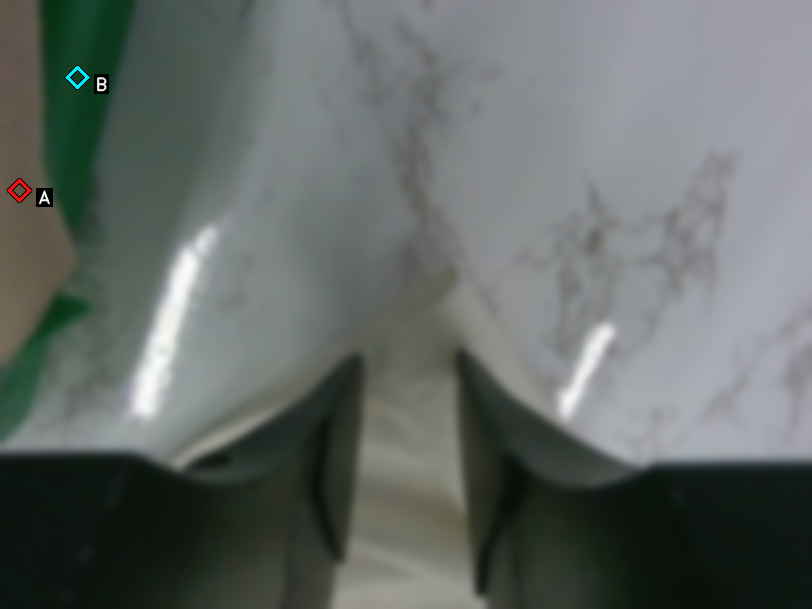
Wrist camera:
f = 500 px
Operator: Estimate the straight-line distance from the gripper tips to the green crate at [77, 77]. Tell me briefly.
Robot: About 104 millimeters from the green crate at [77, 77].
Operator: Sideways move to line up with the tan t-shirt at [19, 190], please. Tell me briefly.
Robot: About 51 millimeters left, I think.
